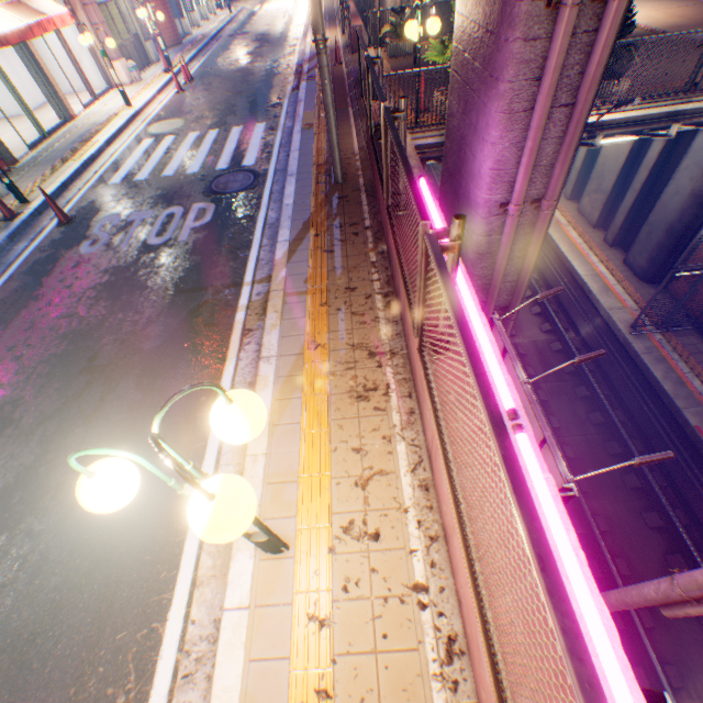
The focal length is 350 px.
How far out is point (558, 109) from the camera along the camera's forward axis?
5031 mm

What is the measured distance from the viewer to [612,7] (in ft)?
13.1

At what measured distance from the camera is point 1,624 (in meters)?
3.28

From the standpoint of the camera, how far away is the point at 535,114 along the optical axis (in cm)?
479

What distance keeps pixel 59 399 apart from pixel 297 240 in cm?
441

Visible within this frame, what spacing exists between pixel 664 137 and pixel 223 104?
14.1 metres

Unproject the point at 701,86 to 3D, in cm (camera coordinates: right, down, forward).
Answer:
(858, -651, 862)

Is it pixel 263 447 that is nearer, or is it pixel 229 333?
pixel 263 447

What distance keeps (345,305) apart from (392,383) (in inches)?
61.4

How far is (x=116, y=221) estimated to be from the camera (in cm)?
816

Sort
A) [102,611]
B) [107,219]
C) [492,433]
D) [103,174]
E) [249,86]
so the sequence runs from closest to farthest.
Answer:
[492,433], [102,611], [107,219], [103,174], [249,86]

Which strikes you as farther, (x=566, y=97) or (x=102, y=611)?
(x=566, y=97)

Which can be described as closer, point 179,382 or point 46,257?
point 179,382

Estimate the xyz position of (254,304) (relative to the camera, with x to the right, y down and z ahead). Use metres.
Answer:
(-1.60, -0.77, 5.77)

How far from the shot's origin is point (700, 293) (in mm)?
11516

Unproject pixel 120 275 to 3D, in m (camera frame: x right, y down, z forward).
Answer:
(-4.44, -1.47, 6.75)

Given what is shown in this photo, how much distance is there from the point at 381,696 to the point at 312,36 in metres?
25.5

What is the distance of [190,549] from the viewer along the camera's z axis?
352cm

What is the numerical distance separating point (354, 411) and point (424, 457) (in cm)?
95

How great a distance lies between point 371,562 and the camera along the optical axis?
3.10 meters

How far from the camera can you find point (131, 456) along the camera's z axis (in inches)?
63.6

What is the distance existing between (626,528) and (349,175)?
37.5 feet

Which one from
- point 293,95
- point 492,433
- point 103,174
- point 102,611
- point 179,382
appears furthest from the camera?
point 293,95
